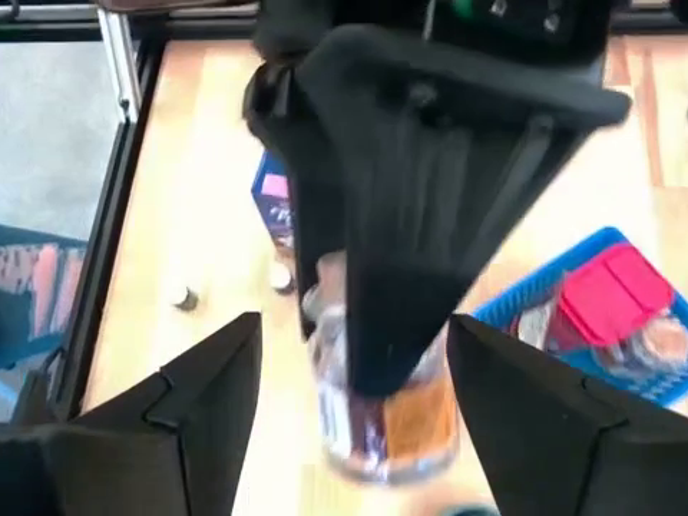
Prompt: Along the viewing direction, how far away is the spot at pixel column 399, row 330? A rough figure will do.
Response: About 4 in from the camera.

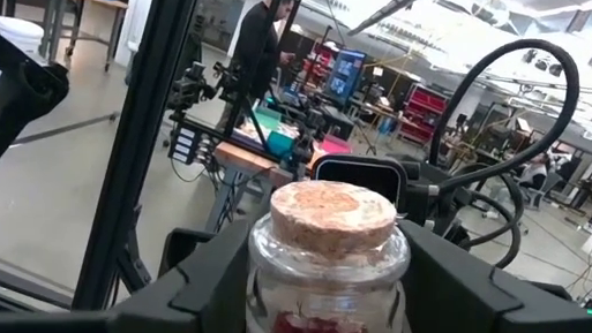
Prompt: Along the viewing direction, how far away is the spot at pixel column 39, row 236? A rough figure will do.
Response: About 79 in from the camera.

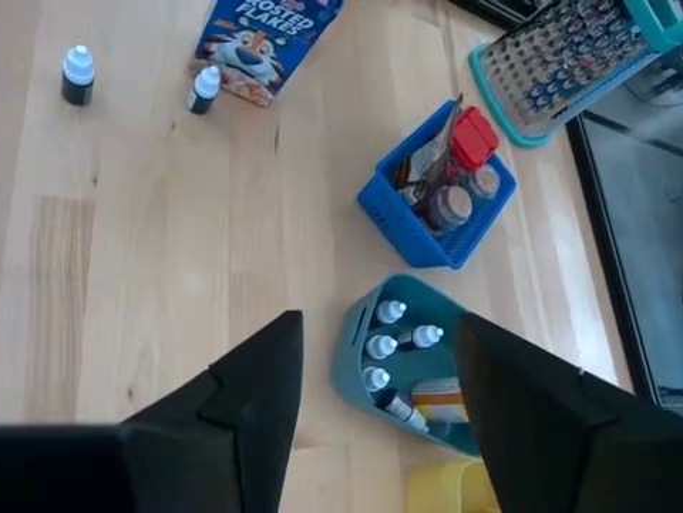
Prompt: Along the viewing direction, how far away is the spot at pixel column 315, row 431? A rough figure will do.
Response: About 14 in from the camera.

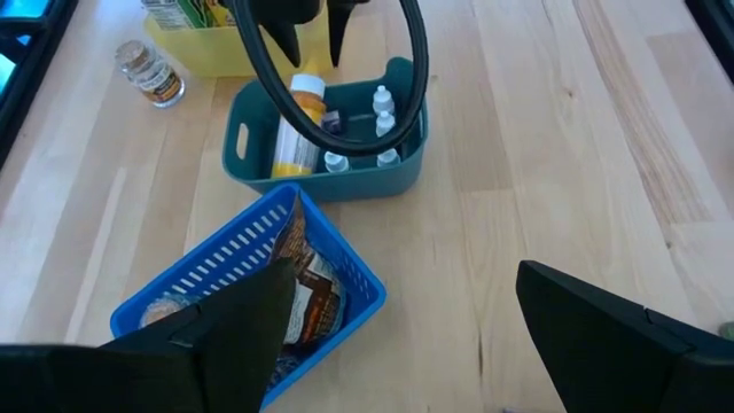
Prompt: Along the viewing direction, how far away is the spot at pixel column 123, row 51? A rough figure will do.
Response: About 14 in from the camera.

